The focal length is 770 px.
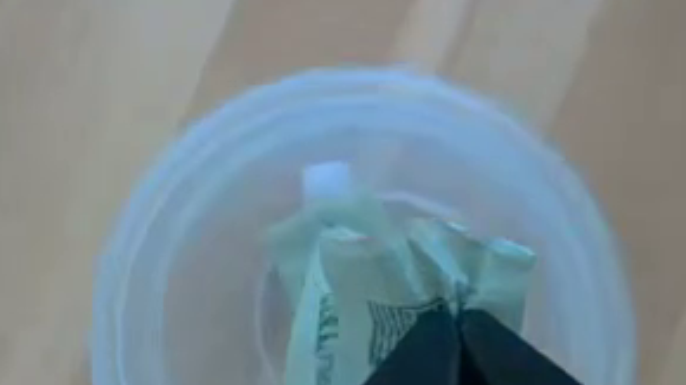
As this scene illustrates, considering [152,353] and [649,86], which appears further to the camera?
[649,86]

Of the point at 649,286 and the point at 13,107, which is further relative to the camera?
the point at 13,107

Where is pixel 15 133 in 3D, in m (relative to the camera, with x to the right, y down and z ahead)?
(-0.090, -0.016, 0.214)

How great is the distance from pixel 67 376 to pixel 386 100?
121mm

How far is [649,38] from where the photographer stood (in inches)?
7.62

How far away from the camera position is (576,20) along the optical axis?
0.197 m

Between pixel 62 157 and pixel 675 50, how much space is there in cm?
16.4

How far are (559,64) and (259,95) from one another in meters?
0.085

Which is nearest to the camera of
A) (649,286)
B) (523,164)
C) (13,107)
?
(523,164)

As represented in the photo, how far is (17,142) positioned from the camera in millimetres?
213

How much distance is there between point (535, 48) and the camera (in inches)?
7.77

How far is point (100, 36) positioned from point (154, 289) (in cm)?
8.9

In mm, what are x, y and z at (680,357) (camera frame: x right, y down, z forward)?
(84, 41, 186)

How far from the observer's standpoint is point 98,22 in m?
0.213

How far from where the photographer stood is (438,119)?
0.491ft

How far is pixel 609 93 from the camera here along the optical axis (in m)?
0.194

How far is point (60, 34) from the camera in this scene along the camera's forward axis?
0.703 feet
